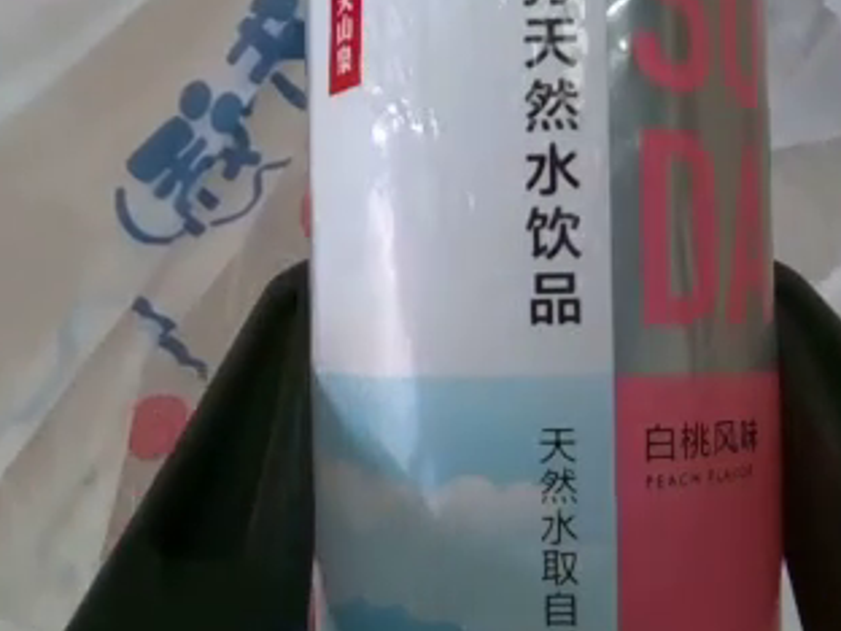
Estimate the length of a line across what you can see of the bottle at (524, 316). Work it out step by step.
Physical size ≈ 4.8 cm
Edge pixels: (314, 320), (769, 313)
Apparent size = sqrt((769 - 314)^2 + (320 - 313)^2) = 455 px
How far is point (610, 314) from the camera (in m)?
0.081
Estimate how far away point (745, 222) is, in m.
0.088
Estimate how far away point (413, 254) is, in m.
0.085
